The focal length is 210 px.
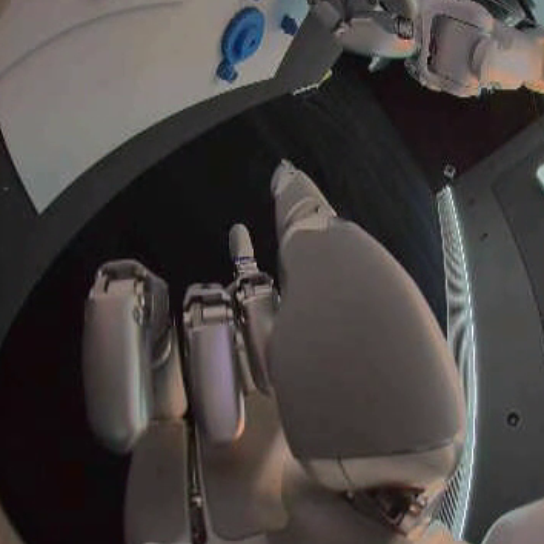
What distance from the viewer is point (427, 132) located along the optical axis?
170.5cm

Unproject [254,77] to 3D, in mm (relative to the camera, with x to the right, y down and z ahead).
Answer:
(-37, -259, 288)

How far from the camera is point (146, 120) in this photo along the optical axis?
0.582 feet

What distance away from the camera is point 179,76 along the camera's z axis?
0.169m

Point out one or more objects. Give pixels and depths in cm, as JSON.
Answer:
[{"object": "gear", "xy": [243, 37], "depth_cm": 17.3}]

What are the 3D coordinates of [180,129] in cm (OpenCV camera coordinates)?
(-13.3, -15.7, 25.2)

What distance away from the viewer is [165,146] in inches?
9.75

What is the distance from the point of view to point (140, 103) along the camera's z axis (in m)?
0.154

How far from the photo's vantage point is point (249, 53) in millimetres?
197

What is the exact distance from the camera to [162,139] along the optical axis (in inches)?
9.13

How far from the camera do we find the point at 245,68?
24.7cm
